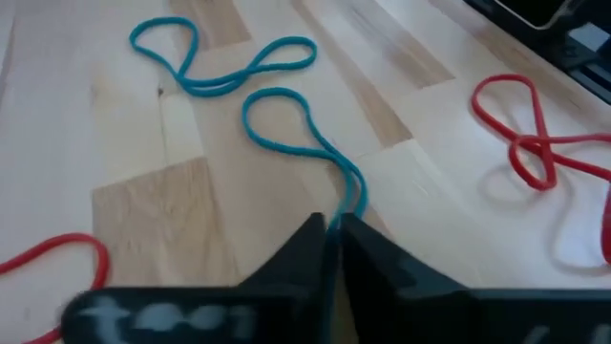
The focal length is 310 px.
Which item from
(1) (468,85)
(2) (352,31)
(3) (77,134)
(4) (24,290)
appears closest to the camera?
(4) (24,290)

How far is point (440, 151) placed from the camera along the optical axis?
139 mm

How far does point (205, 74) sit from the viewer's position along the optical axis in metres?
0.16

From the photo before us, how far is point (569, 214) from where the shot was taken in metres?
0.12

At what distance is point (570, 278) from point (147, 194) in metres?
0.16

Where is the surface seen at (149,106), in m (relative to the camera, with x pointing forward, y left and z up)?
(0.151, 0.078, 0.034)

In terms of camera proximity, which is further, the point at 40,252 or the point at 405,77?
the point at 405,77

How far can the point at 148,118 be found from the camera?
14.7 cm

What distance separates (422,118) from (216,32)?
0.13 m

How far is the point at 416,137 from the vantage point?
14.3cm

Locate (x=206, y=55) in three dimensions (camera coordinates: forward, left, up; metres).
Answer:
(0.170, 0.056, 0.066)

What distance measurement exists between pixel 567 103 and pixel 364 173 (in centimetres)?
11.5

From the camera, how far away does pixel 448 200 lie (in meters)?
0.12

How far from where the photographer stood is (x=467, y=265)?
0.11 metres

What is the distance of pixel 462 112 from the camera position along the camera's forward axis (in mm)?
153

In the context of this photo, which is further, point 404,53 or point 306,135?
point 404,53

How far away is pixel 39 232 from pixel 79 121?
57 mm
